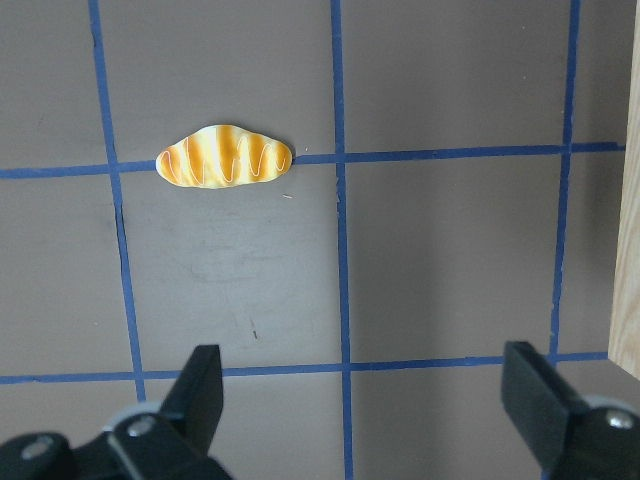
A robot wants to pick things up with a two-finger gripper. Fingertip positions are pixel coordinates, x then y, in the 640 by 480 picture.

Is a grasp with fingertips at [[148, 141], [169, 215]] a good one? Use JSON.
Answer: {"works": false, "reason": "slips"}

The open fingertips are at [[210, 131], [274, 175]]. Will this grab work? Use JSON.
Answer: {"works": false, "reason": "too_narrow"}

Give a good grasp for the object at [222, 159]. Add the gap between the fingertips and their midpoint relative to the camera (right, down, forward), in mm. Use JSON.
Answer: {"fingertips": [[220, 114], [229, 195]], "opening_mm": 83, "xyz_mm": [-106, -85, 482]}

